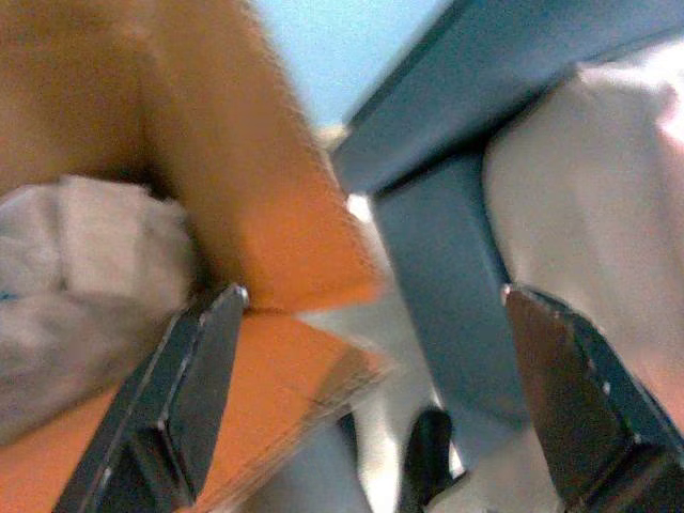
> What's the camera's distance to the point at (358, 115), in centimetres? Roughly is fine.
51 cm, roughly.
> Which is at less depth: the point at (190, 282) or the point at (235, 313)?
Going with the point at (235, 313).
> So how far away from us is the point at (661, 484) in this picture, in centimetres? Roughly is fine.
Maybe 6 cm.
